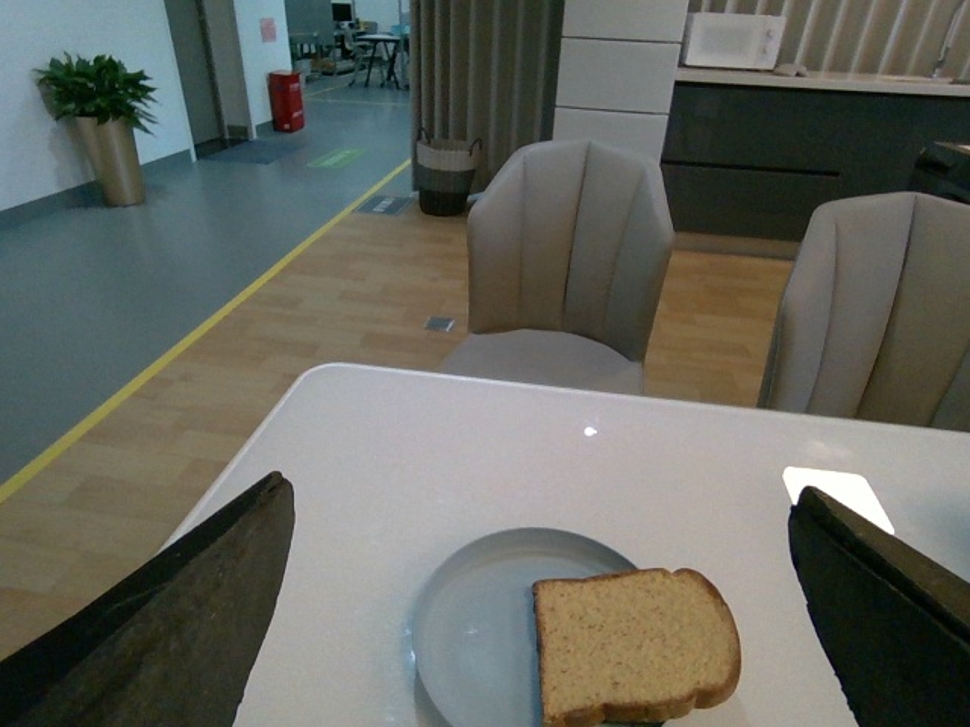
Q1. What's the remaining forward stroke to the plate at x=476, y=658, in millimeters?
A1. 206

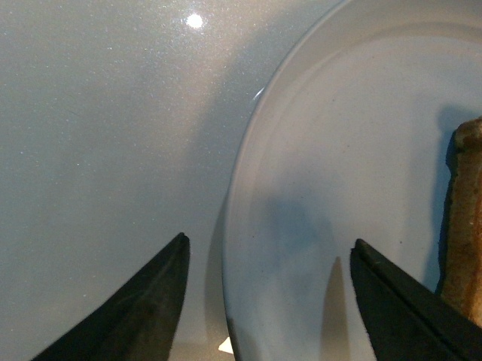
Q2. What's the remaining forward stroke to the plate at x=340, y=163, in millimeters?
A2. 24

